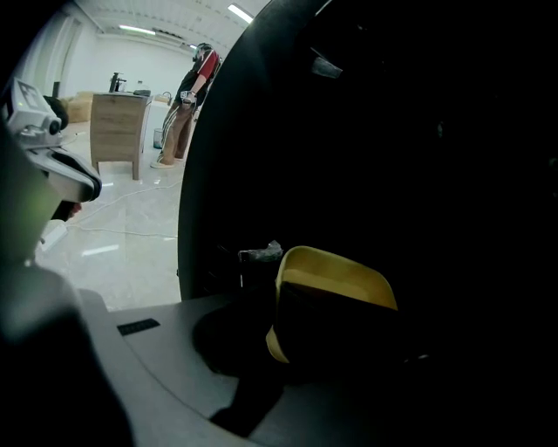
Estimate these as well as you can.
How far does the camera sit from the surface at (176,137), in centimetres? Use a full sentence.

The camera sees the surface at (176,137) at a depth of 111.4 cm.

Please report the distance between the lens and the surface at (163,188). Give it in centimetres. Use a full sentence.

The camera is separated from the surface at (163,188) by 102.0 cm.

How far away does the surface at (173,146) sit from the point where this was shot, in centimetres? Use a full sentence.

The depth at the surface at (173,146) is 112.2 cm.

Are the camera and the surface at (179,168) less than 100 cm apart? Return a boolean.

False

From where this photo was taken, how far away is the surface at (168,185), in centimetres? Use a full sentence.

The z-distance from the camera to the surface at (168,185) is 108.4 cm.

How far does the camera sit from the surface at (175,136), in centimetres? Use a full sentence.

From the viewpoint of this photo, the surface at (175,136) is 109.0 cm away.

